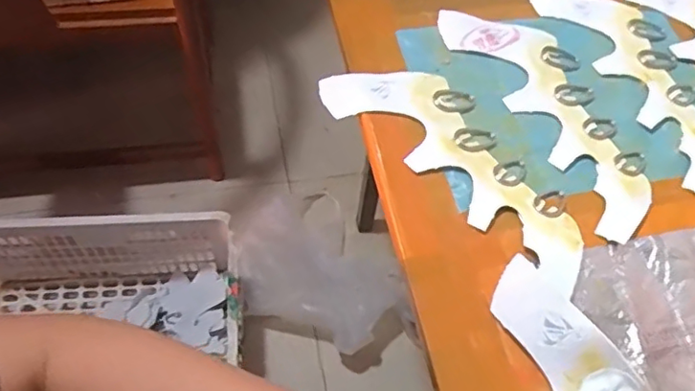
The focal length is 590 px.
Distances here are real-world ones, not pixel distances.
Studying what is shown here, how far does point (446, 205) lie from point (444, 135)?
5.6cm

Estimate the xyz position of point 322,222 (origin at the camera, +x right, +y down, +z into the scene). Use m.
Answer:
(-0.053, 0.057, 1.224)

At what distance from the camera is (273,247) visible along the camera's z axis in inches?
44.75

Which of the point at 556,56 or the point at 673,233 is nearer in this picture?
the point at 673,233

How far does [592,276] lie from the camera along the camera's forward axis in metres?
0.376

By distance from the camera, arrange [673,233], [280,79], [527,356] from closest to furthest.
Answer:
[527,356] < [673,233] < [280,79]

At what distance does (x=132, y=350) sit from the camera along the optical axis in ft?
0.986

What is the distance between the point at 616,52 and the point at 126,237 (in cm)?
78.4

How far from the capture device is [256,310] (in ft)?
3.473

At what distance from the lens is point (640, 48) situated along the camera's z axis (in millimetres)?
491

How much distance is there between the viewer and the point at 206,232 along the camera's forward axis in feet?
3.223

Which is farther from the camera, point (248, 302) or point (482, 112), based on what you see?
point (248, 302)

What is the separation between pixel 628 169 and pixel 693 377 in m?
0.147

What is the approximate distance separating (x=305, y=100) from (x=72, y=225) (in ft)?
1.971

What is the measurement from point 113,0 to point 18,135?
26.54 inches

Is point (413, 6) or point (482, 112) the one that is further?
point (413, 6)

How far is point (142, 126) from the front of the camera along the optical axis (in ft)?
4.633

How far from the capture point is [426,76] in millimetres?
456

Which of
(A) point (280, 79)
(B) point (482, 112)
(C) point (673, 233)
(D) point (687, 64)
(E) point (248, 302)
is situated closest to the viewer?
(C) point (673, 233)

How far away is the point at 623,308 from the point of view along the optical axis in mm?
367

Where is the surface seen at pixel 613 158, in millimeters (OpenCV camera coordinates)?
(194, -27, 429)

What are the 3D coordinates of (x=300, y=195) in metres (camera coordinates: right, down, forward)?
(-0.100, 0.001, 1.243)

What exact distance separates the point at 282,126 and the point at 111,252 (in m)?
0.523
